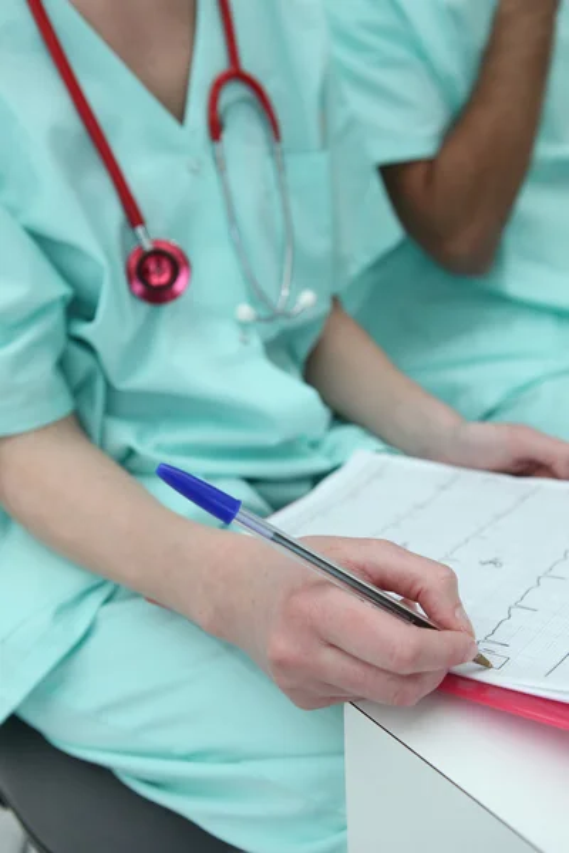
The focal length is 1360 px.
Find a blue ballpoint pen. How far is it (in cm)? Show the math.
Position in the image: (288, 545)
Edges: (160, 468), (490, 664)
Size in the image = √((490 − 160)² + (664 − 468)²) = 384 px
Physical size ≈ 15.6 cm
Depth = focal length × physical size ÷ size in the image = 1360 × 15.6 ÷ 384 = 55.2 cm
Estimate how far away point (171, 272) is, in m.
0.751
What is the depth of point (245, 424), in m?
0.785
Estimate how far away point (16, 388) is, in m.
0.698
